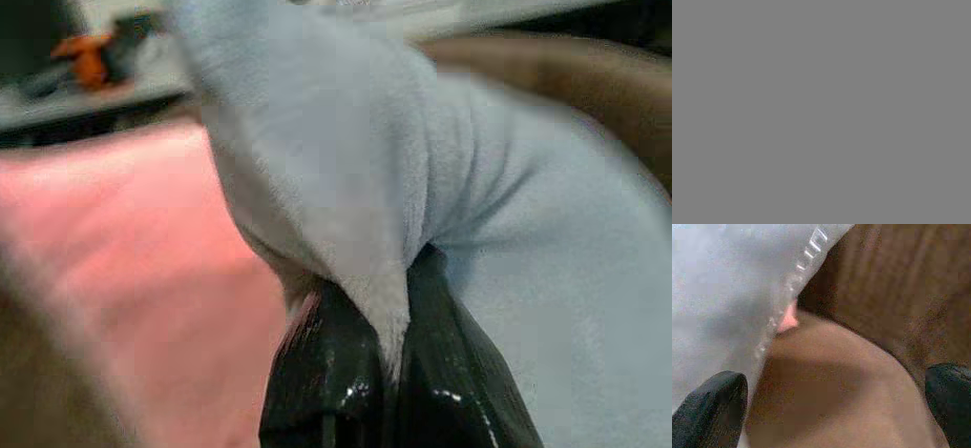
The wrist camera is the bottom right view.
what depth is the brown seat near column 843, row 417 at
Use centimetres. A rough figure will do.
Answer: about 48 centimetres
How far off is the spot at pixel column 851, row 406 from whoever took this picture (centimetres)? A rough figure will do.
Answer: about 50 centimetres
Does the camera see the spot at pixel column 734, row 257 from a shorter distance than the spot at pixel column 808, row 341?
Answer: yes
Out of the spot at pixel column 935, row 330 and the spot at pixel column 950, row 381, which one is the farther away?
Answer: the spot at pixel column 935, row 330
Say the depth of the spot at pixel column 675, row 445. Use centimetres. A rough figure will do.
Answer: about 6 centimetres
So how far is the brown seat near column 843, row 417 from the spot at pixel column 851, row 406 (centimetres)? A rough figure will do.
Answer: about 3 centimetres
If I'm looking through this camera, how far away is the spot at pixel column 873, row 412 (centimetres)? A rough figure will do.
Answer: about 51 centimetres
